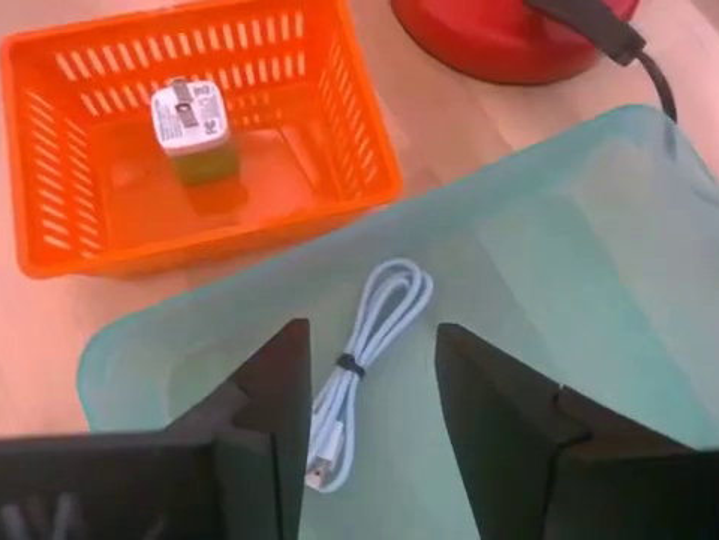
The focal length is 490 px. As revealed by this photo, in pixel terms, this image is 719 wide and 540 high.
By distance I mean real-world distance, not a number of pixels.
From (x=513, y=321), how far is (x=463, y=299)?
28 mm

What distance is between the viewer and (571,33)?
280 millimetres

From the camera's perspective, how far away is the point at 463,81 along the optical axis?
0.970 feet

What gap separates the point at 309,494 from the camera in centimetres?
22.3

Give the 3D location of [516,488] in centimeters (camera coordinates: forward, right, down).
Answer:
(6.8, 2.1, 3.0)

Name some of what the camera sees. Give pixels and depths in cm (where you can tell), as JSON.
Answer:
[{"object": "coiled pale-blue cable", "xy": [361, 360]}, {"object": "white charger", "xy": [195, 122], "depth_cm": 22.1}]

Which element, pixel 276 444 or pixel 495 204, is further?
pixel 495 204

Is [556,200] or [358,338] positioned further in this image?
[556,200]

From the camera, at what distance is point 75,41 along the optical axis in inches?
8.38

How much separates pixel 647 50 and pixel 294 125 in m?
0.229

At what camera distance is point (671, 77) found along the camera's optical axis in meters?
0.312

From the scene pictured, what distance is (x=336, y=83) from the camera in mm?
247

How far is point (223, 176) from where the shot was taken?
0.832 ft

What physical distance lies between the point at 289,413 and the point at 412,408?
0.176 m

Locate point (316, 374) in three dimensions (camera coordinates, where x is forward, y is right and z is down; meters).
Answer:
(0.238, -0.021, 0.051)

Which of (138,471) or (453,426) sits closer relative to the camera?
(138,471)

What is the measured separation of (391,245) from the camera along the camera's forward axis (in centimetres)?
25.8

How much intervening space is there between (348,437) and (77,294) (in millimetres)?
149
